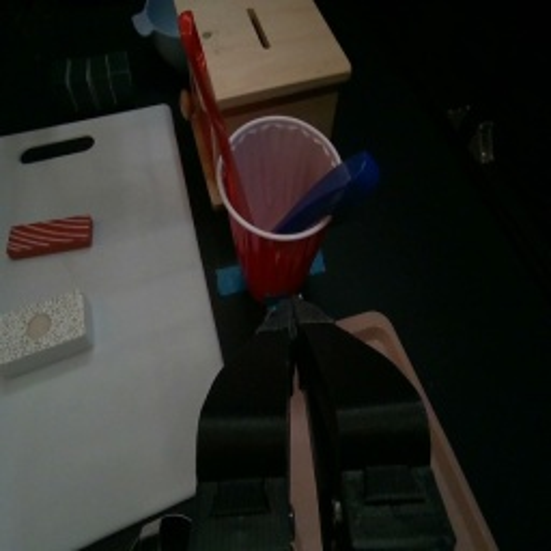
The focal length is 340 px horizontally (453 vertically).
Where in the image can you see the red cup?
[276,218]

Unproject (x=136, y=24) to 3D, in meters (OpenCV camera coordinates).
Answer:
(-0.205, -0.273, 0.489)

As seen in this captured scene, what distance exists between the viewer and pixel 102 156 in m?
0.427

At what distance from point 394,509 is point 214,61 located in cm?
35.3

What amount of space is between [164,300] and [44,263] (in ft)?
0.437

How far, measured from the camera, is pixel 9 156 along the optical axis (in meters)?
0.415

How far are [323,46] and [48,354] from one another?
14.19 inches

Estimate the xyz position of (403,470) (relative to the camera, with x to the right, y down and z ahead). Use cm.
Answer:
(2.7, 3.1, 7.2)

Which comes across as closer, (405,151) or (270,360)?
(270,360)

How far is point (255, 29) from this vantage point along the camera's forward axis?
1.297ft

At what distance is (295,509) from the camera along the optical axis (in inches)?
10.52

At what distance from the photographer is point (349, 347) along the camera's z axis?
9.9 cm

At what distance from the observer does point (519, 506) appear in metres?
0.280

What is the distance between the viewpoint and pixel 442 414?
31.0 cm

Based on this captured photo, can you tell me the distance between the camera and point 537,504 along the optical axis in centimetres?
28.1

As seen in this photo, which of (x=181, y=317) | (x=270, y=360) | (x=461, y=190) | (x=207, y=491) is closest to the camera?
(x=207, y=491)

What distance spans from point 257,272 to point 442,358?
0.196 meters

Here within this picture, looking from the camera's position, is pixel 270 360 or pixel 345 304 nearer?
pixel 270 360
